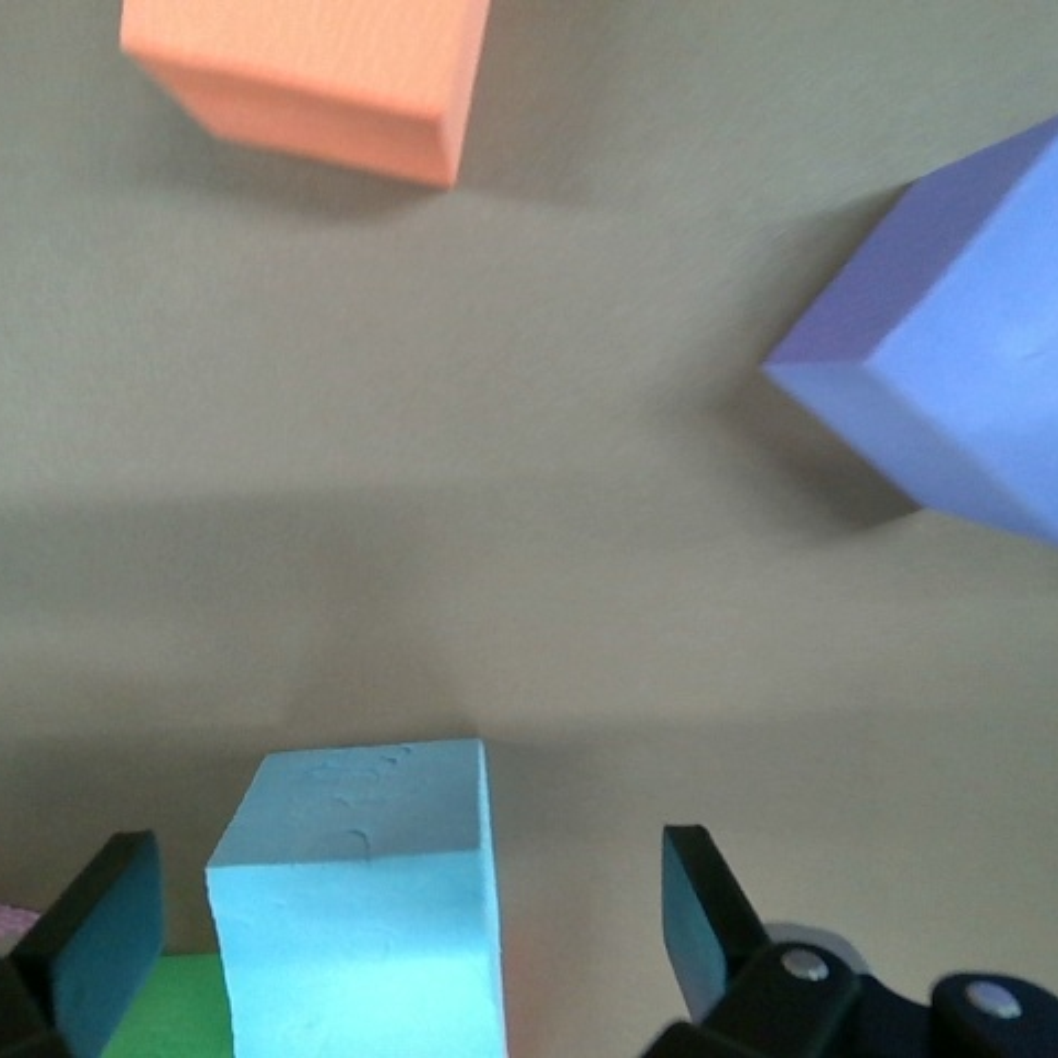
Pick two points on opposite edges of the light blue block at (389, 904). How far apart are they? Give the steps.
Real size: about 6.0 cm
Edges: (214, 917), (496, 897)
Size in the image = sqrt((496 - 214)^2 + (917 - 897)^2) = 283 px
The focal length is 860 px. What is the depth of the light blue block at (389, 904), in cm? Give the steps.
Distance from the camera = focal length * real size / size in the image = 860 * 6.0 / 283 = 18.2 cm
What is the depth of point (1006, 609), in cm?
22.9
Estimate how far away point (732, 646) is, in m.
0.232
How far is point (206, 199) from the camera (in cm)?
21.4
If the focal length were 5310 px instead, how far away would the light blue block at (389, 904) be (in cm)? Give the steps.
Distance from the camera = focal length * real size / size in the image = 5310 * 6.0 / 283 = 112.6 cm
